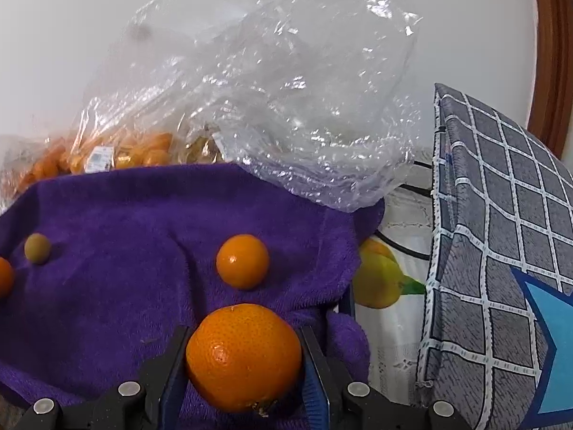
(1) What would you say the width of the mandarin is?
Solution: 3.9 centimeters
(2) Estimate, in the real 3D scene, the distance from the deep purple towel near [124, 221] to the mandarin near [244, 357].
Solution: 20.4 centimeters
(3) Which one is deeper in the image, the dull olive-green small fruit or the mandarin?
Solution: the dull olive-green small fruit
